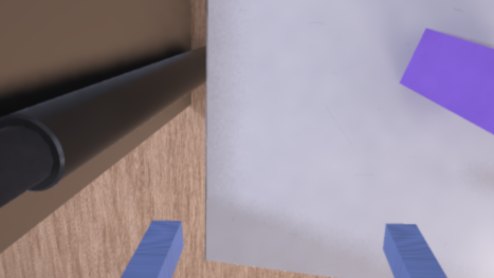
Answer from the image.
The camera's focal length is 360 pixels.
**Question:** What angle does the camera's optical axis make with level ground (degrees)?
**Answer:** 67 degrees

